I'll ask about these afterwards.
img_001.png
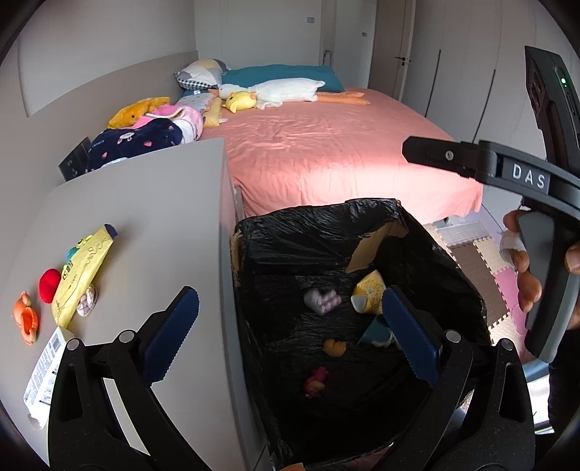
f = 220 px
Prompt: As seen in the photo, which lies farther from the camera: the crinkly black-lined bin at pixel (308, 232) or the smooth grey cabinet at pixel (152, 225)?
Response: the crinkly black-lined bin

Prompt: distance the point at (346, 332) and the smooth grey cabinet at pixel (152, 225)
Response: 40.6 cm

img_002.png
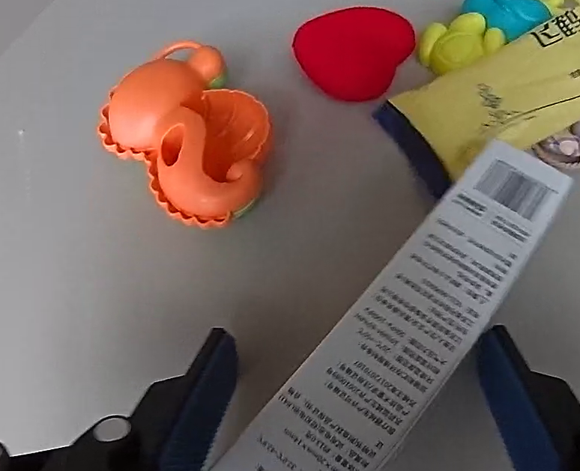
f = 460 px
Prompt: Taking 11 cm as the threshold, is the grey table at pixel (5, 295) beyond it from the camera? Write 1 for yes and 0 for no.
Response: 1

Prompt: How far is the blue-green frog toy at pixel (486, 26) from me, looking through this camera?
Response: 16.0 cm

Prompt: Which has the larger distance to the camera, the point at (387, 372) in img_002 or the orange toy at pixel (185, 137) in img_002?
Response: the orange toy at pixel (185, 137) in img_002

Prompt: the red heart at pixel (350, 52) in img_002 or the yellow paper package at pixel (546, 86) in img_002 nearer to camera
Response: the yellow paper package

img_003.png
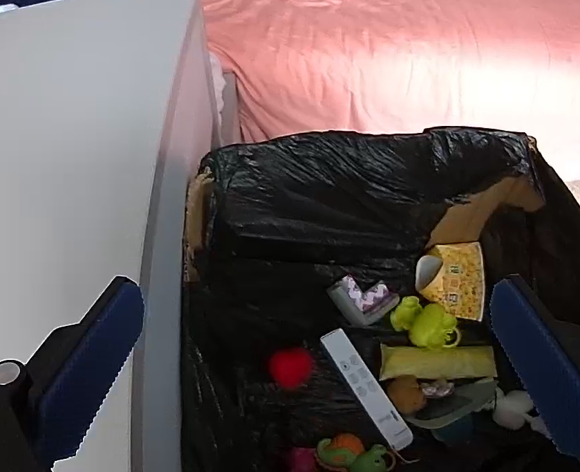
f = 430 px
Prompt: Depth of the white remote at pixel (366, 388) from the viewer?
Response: 42.2 cm

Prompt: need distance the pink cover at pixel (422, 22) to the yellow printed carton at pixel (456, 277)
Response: 61.9 cm

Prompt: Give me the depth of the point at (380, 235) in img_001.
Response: 45.2 cm

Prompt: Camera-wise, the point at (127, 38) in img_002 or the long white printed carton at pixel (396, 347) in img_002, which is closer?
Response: the long white printed carton at pixel (396, 347) in img_002

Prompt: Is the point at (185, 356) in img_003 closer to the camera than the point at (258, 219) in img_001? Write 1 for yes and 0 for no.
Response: 1

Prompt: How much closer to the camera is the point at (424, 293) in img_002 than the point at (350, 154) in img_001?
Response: 81.9 cm

